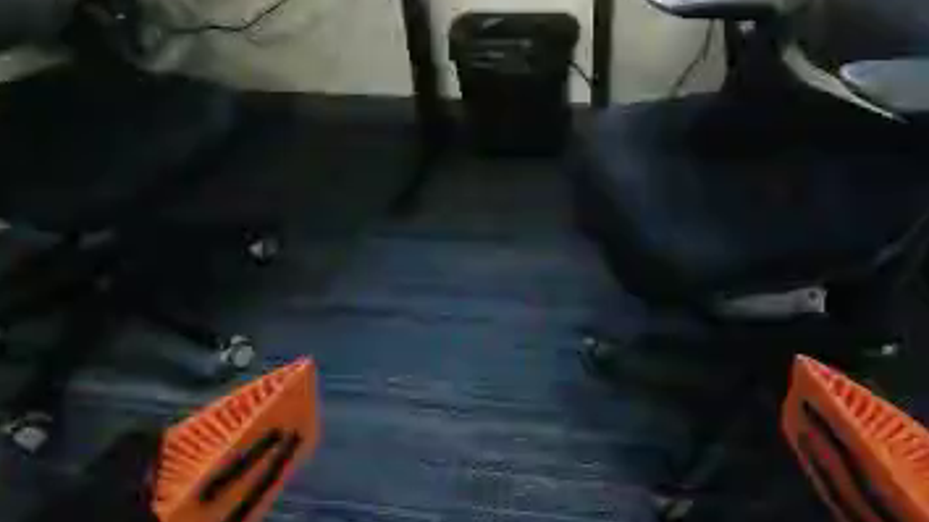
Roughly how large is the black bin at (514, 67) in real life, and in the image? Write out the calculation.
True size ≈ 42.3 cm
Edge pixels: (514, 14), (514, 156)
Size in pixels = 156 - 14 = 142 px
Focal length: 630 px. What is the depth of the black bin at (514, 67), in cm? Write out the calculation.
Distance = focal length × true size / size in pixels = 630 × 42.3 / 142 = 187.7 cm
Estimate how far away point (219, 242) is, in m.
1.64
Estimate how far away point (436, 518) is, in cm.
104.1
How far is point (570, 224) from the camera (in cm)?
169.4
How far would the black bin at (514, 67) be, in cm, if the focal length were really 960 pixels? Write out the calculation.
Distance = focal length × true size / size in pixels = 960 × 42.3 / 142 = 286.0 cm
